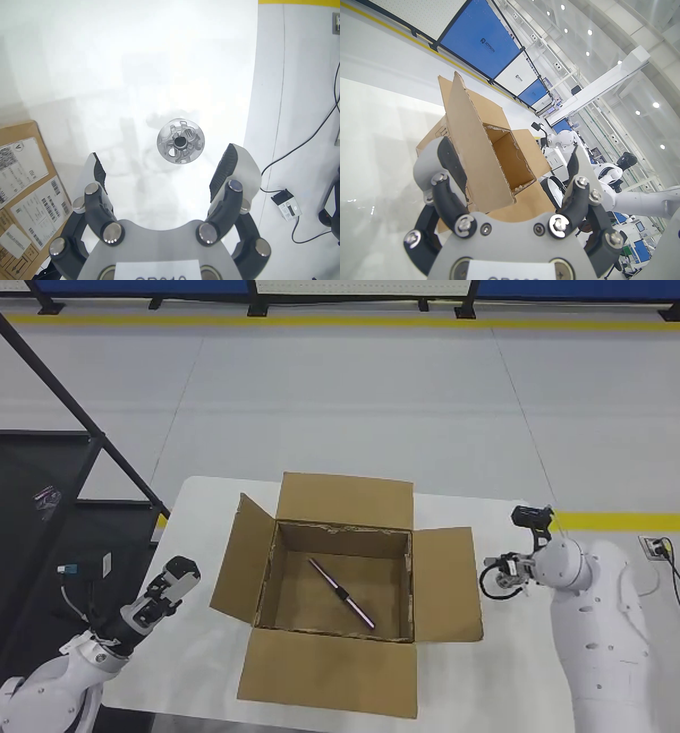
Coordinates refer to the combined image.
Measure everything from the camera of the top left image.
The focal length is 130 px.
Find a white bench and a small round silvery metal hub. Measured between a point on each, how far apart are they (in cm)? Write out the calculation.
White bench: at (132, 79), depth ≈ 18.5 cm
Small round silvery metal hub: at (180, 144), depth ≈ 15.0 cm
Gap across the image ≈ 11.2 cm
Depth gap = 18.5 − 15.0 = 3.5 cm
Straight-line distance = √(gap across the image² + depth gap²) = √(11.2² + 3.5²) = 11.7 cm
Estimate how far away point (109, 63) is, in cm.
17.9
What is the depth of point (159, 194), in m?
0.250
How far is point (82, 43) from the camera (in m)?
0.172
